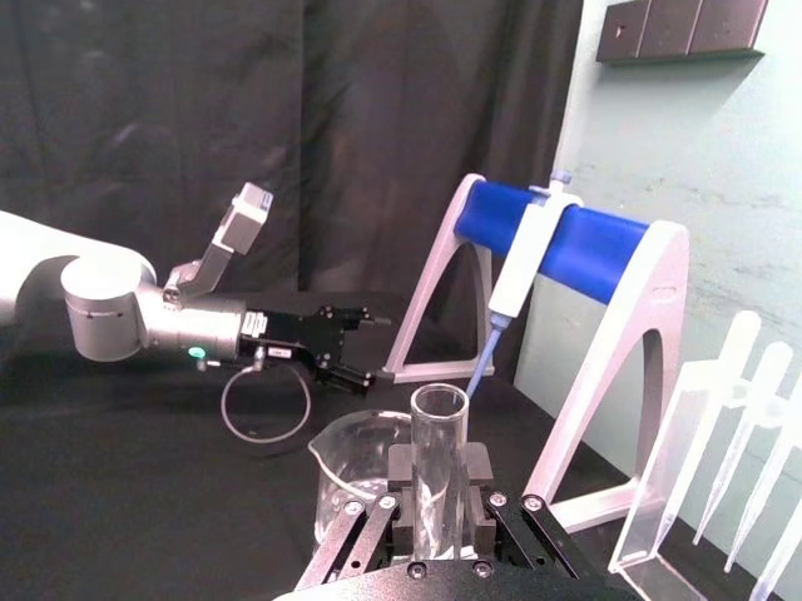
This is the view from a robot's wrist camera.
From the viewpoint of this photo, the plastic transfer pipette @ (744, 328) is 317 millimeters away.
